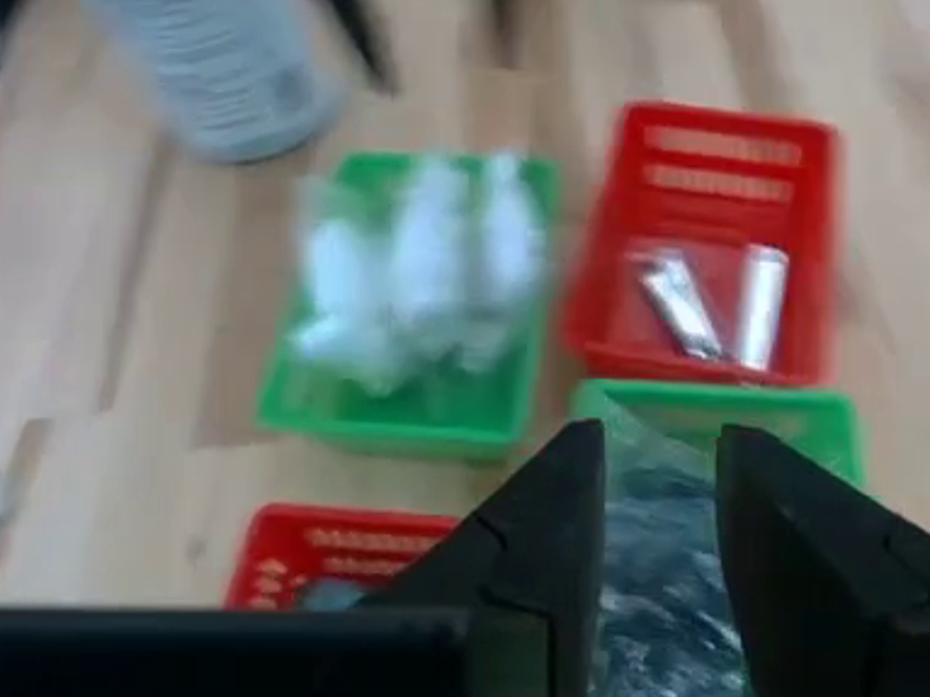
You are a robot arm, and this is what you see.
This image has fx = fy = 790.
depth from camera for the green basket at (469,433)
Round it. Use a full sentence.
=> The z-distance from the camera to the green basket at (469,433) is 32 centimetres.
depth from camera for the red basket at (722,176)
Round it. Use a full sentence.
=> The z-distance from the camera to the red basket at (722,176) is 43 centimetres.
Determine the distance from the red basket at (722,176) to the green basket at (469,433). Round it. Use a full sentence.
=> Measured in 3D, the distance from the red basket at (722,176) to the green basket at (469,433) is 21 centimetres.
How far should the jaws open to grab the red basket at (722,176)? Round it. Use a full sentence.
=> The width across the red basket at (722,176) works out to 12 centimetres.
